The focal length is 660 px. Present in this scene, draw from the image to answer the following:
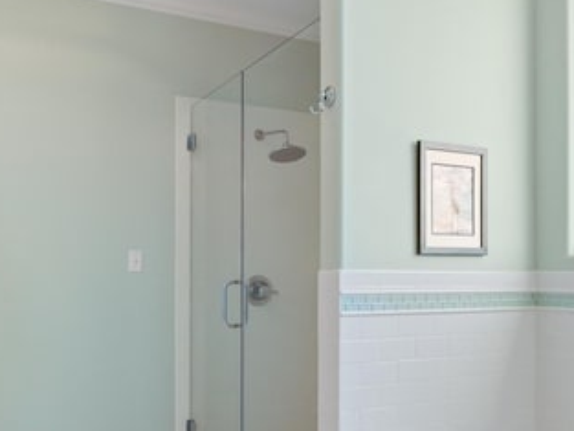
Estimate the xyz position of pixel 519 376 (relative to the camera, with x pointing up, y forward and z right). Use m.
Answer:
(-0.59, 2.33, 0.85)

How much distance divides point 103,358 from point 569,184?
2162mm

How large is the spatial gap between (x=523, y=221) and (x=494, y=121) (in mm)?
373

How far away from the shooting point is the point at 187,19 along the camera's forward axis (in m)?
3.44

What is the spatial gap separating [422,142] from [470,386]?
846 millimetres

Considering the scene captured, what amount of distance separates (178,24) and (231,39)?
294mm

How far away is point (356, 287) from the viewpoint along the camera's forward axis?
2.01 m

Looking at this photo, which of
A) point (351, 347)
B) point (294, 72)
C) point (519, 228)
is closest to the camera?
point (351, 347)

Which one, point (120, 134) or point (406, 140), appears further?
point (120, 134)

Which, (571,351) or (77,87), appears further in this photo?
(77,87)

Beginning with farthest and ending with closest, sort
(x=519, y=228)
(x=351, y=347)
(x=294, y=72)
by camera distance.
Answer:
(x=294, y=72)
(x=519, y=228)
(x=351, y=347)

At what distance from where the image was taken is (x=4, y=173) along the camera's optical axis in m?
2.97

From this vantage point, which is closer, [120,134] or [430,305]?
[430,305]

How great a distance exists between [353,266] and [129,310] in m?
1.52

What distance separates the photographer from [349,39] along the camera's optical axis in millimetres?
2084

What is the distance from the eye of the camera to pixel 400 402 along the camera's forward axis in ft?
6.75

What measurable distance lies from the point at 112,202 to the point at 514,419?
6.65ft

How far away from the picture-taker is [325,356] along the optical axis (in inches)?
79.7

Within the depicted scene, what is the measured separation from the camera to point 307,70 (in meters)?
2.84

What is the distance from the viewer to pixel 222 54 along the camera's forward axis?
352cm

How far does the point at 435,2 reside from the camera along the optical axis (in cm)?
227

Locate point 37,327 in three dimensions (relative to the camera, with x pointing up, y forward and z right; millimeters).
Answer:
(-512, 2961, -1132)

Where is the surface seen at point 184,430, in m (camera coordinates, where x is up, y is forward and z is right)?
(-1.08, 3.21, -0.52)
